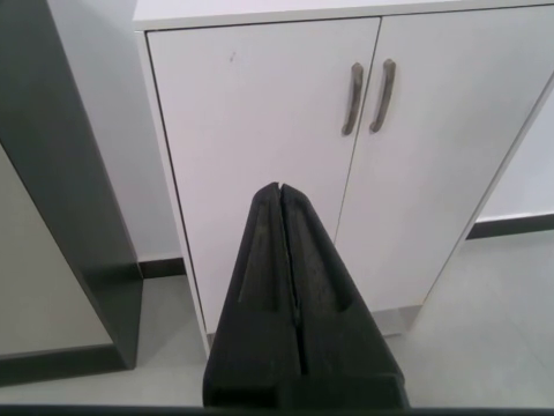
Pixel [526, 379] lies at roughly 93 centimeters from the camera.
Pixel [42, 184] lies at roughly 50 centimeters from the camera.
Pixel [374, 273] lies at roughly 76 centimeters from the camera.
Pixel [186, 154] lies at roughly 47 centimeters from the camera.
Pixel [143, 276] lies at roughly 107 centimeters from the camera.
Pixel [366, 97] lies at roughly 47 centimeters from the camera.
